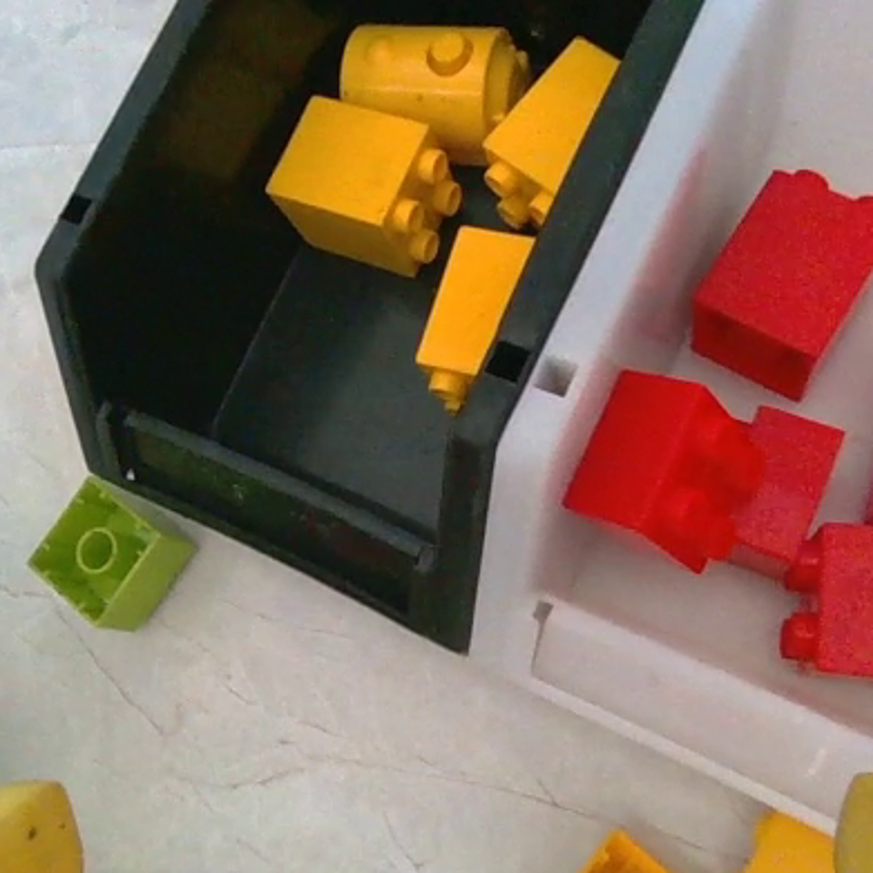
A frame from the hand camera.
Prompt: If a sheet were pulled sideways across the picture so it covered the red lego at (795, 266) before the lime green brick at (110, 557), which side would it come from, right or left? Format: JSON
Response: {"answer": "right"}

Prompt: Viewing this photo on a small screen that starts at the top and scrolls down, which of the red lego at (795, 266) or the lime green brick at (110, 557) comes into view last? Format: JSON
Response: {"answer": "the lime green brick"}

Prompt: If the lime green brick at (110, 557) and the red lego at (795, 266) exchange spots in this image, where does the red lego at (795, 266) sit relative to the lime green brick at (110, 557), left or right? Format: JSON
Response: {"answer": "left"}

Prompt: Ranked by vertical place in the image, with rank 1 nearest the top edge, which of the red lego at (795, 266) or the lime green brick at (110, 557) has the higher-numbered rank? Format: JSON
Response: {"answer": "the lime green brick"}

